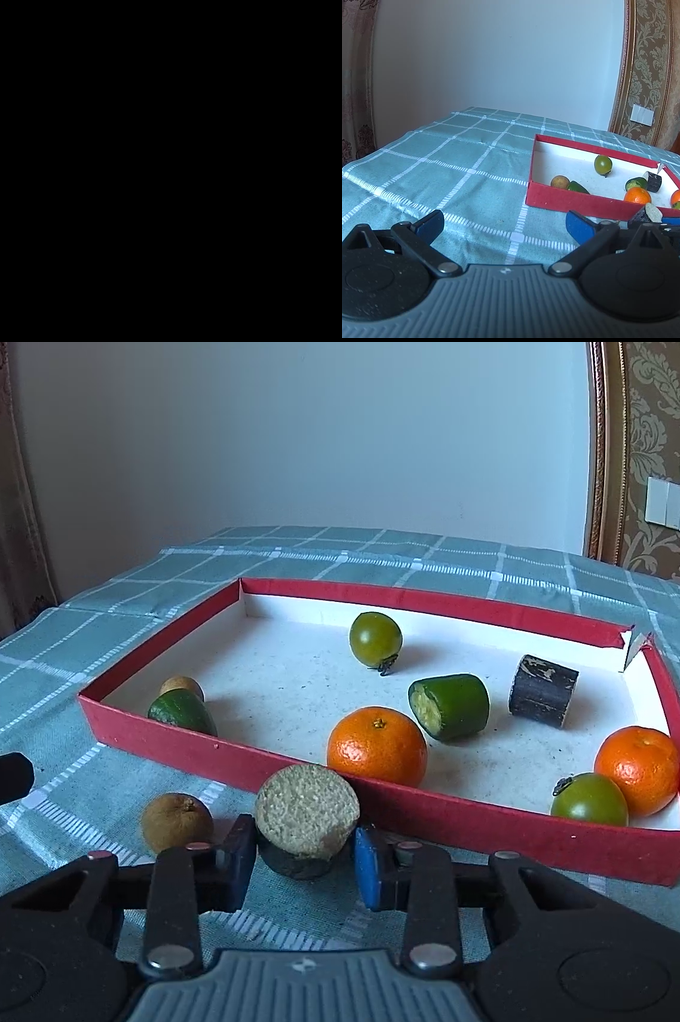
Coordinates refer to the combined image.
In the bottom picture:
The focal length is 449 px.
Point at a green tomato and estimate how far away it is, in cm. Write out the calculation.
Position in the image: (374, 639)
Edge pixels: (364, 665), (385, 614)
Size in the image = √((385 − 364)² + (665 − 614)²) = 55 px
Physical size ≈ 3.4 cm
Distance from the camera = focal length × physical size ÷ size in the image = 449 × 3.4 ÷ 55 = 27.8 cm
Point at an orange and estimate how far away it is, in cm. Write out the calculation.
Position in the image: (377, 746)
Edge pixels: (329, 735), (428, 753)
Size in the image = √((428 − 329)² + (753 − 735)²) = 101 px
Physical size ≈ 4.2 cm
Distance from the camera = focal length × physical size ÷ size in the image = 449 × 4.2 ÷ 101 = 18.7 cm
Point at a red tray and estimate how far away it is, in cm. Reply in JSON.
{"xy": [487, 823], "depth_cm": 15.0}
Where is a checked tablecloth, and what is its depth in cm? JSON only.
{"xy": [9, 691], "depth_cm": 31.8}
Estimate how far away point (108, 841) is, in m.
0.187
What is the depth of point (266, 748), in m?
0.231
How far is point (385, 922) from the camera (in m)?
0.147
